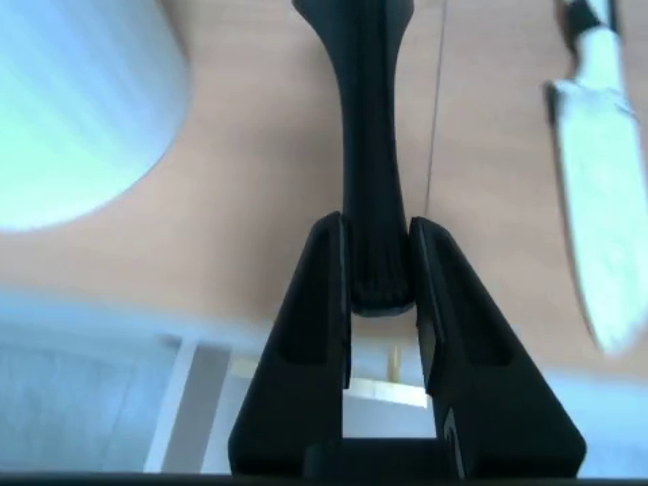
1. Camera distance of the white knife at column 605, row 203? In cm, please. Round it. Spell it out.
Twenty-four centimetres.
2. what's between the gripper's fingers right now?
it's gripping the end of a long, dark handle-like object.
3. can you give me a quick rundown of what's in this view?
a black gripper is holding the end of a dark, slim object over a pale wooden surface. there's a round white object at the upper left and a pale-bladed knife on the right. below the edge of the surface there's what looks like an open drawer, and the picture is a bit blurry.
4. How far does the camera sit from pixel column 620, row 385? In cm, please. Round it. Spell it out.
Twenty-one centimetres.
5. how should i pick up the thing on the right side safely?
grab it by the handle at the top and keep clear of the blade, since it looks like a knife.
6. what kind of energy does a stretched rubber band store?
elastic potential energy
